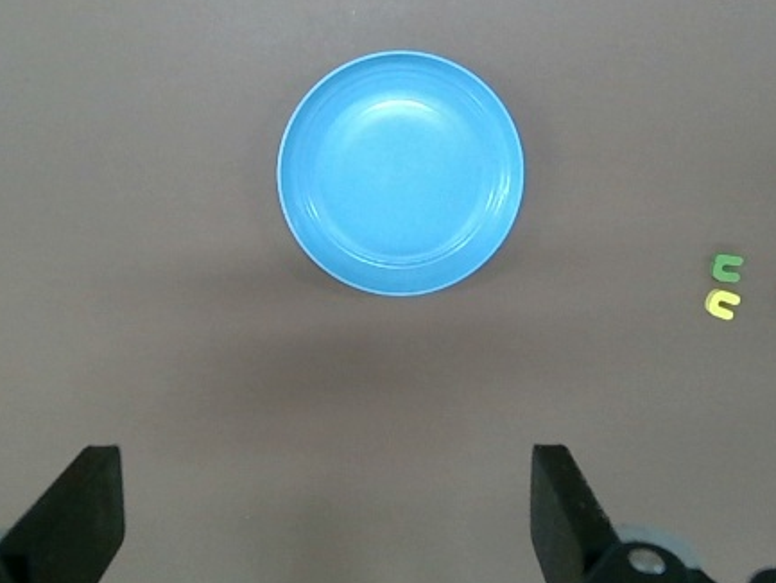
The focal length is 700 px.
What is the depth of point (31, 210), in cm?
58.5
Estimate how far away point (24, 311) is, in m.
0.597
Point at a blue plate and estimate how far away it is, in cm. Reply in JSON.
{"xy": [400, 153], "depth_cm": 57.4}
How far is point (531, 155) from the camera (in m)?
0.580
